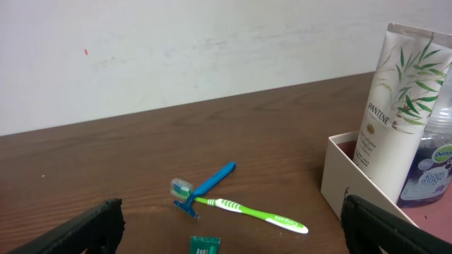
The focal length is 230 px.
Depth of the white Pantene tube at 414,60 from the viewer?
(A) 34.6 centimeters
(B) 17.3 centimeters
Answer: (B)
Depth of the green toothbrush at 181,187 from the viewer?
(A) 32.0 centimeters
(B) 61.0 centimeters
Answer: (A)
Depth of the blue plastic razor from the viewer?
(A) 36.2 centimeters
(B) 15.9 centimeters
(C) 24.0 centimeters
(D) 54.6 centimeters
Answer: (A)
What two moves in the plane at right angles to the fingers would put the TCP in line with the white Pantene tube?
(A) left 14.3 centimeters, then down 4.2 centimeters
(B) left 14.3 centimeters, then up 4.2 centimeters
(C) right 14.3 centimeters, then up 4.2 centimeters
(D) right 14.3 centimeters, then down 4.2 centimeters
Answer: (C)
